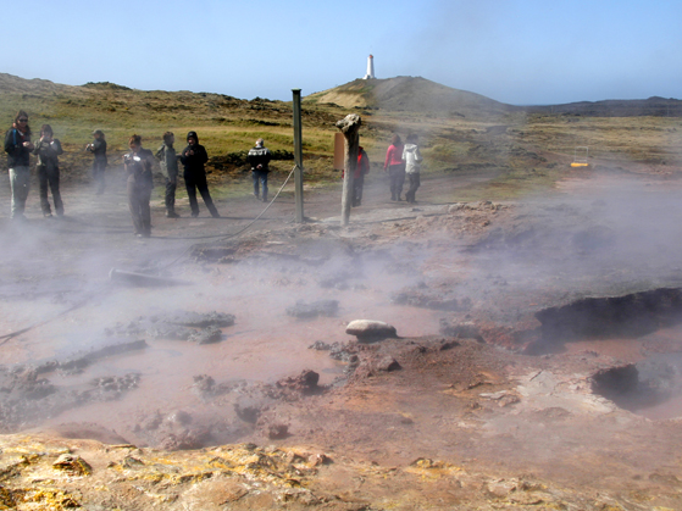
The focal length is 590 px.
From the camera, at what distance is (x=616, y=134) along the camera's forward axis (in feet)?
117

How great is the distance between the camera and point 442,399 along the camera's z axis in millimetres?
4297

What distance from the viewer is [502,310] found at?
19.4 feet

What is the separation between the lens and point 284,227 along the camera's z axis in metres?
9.71

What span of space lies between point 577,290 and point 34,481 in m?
5.33

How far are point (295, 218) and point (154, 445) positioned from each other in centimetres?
698

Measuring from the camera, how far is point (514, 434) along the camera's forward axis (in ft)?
12.1

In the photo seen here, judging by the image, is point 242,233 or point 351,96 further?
point 351,96

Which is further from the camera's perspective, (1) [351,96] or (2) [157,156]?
(1) [351,96]

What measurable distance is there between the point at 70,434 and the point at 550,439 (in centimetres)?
291

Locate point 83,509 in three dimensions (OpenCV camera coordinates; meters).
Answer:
(-0.93, 0.92, 2.13)

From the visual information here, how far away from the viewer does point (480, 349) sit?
522 centimetres

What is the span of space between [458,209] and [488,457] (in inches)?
289

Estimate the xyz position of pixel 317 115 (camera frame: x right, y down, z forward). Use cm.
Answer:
(-129, -783, 3293)

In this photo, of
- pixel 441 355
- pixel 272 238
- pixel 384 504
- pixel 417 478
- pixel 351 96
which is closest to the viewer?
pixel 384 504

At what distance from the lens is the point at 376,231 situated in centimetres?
966

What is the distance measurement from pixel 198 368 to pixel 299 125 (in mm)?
5416

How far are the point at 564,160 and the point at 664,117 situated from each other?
1128 inches

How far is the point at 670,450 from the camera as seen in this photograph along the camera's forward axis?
3405 mm

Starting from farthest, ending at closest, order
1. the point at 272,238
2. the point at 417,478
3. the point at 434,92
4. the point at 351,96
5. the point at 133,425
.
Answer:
the point at 351,96
the point at 434,92
the point at 272,238
the point at 133,425
the point at 417,478

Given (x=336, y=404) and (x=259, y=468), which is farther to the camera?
(x=336, y=404)

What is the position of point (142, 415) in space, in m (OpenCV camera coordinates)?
(-1.40, 1.12, 4.15)

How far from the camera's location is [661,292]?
602 centimetres
